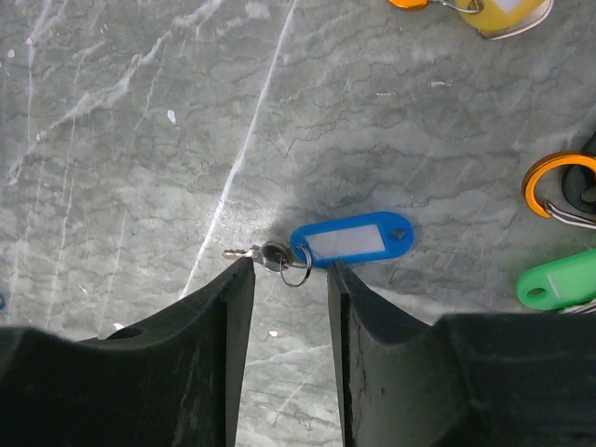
If a finger tracing straight across the picture must touch the green-tagged key @ column 563, row 283 before the blue-tagged key @ column 375, row 237, does it start from the right or left? Return JSON.
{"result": "right"}
Viewing this image upside down (turned, not mirrored), which side of the green-tagged key @ column 563, row 283 is the blue-tagged key @ column 375, row 237 on, right or left? Return JSON.
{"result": "right"}
